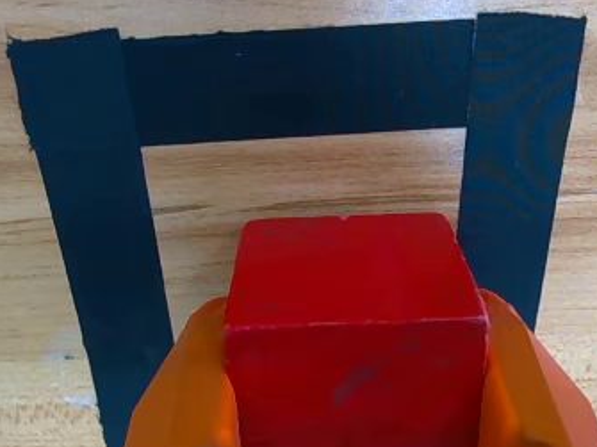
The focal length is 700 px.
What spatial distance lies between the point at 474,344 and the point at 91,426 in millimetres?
101

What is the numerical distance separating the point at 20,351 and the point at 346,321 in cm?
8.6

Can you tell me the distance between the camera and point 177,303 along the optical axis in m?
0.15

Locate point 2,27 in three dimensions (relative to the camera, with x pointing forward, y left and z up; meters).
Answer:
(0.125, 0.051, 0.034)

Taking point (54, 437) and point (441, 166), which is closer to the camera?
point (441, 166)

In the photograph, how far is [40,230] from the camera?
0.14 m

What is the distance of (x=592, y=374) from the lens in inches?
6.44

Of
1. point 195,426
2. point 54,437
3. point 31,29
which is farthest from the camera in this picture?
point 54,437

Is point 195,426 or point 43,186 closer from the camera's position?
point 195,426

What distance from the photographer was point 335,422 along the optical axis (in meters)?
0.11

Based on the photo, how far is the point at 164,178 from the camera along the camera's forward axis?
13.8cm

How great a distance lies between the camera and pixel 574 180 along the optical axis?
5.54 inches

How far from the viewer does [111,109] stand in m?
0.13

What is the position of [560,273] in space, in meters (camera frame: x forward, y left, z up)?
(0.150, -0.057, -0.011)

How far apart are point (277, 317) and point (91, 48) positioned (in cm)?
5.9

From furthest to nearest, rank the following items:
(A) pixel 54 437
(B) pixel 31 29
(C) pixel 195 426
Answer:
(A) pixel 54 437 > (B) pixel 31 29 > (C) pixel 195 426

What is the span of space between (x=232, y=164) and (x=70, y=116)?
3.1cm

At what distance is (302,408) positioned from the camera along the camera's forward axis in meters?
0.11

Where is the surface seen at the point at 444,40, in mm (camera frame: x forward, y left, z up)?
(128, -26, 33)

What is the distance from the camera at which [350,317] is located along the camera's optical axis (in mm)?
108

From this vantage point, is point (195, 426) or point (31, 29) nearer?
point (195, 426)

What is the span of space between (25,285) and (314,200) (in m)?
0.06
